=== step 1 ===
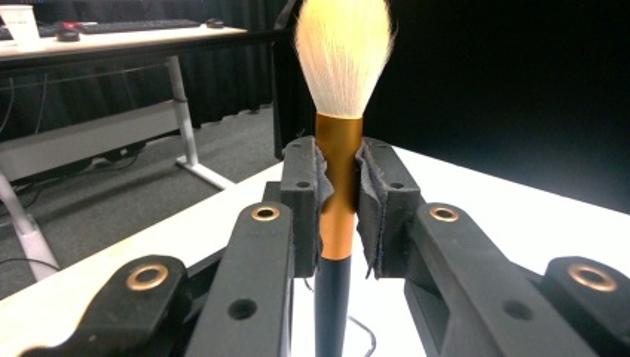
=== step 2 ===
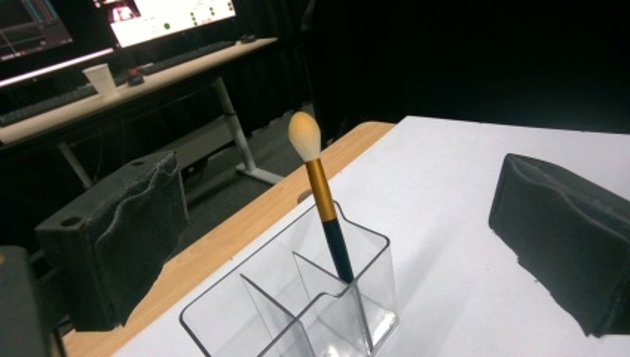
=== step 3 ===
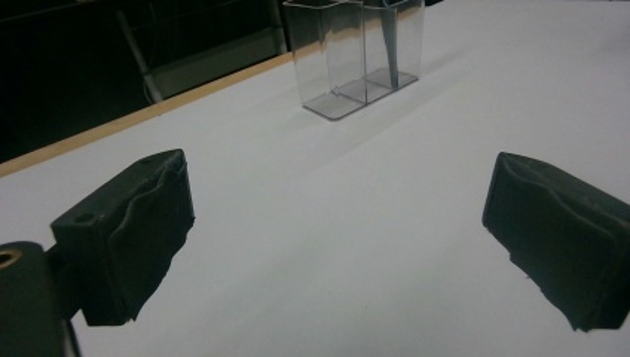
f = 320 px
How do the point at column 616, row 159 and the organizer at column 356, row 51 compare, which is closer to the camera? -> the point at column 616, row 159
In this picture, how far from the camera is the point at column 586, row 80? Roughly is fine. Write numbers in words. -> three hundred nine millimetres
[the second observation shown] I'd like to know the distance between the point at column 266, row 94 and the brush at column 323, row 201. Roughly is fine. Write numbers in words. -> two thousand three hundred forty-four millimetres
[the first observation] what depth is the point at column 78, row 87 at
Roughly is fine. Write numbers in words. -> one thousand four hundred eighty-one millimetres
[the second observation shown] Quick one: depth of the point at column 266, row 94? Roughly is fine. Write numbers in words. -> two thousand four hundred fifty-one millimetres
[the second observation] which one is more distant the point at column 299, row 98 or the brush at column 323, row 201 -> the point at column 299, row 98
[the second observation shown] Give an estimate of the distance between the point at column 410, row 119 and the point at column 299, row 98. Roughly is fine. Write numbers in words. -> two thousand two hundred twenty-three millimetres
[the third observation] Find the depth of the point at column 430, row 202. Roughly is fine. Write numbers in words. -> two hundred eight millimetres
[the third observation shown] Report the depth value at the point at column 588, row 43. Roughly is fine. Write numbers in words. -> three hundred eighty millimetres
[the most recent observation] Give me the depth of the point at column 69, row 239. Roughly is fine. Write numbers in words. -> sixty-one millimetres
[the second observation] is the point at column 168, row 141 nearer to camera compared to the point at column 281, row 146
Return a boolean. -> true
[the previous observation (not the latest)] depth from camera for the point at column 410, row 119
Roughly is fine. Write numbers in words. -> five hundred seventy-nine millimetres
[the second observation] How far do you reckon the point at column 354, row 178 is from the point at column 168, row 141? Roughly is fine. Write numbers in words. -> one thousand five hundred twenty-six millimetres
